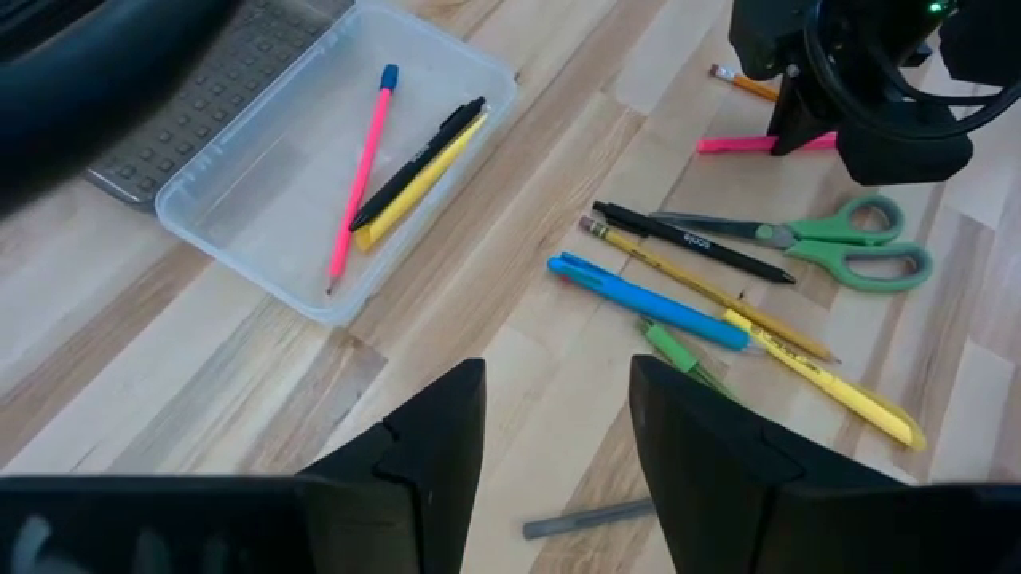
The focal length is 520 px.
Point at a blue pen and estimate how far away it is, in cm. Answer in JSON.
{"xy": [568, 265], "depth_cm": 33.2}
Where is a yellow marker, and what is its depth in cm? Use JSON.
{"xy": [855, 397], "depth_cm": 31.6}
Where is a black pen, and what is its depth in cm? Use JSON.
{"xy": [463, 117], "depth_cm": 36.9}
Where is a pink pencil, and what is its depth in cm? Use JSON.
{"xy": [388, 85], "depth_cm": 37.3}
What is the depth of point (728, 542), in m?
0.07
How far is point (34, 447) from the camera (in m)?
0.28
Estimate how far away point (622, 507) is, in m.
0.29
